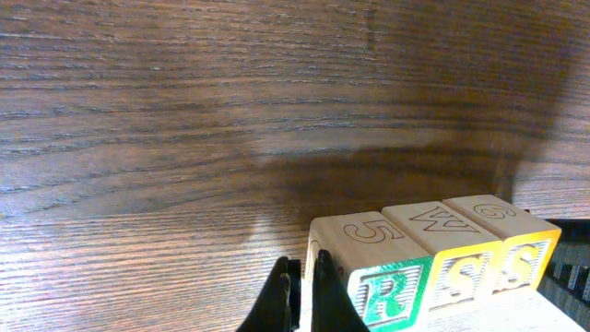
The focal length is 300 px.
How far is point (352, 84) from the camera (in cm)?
9.9
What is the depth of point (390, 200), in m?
0.121
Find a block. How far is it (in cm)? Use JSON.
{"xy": [382, 262], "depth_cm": 8.8}
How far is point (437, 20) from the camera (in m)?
0.101
